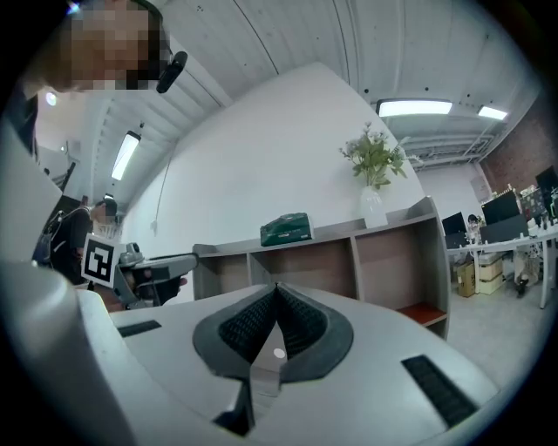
<question>If I'm looking through this camera, how far away is the shelf located at (382, 229)?</question>
<answer>292 mm or so.</answer>
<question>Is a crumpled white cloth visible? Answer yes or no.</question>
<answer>no</answer>
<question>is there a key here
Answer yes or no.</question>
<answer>no</answer>
<question>Could you estimate how far the spot at pixel (365, 221) is from the camera?</question>
<answer>Close to 362 mm.</answer>
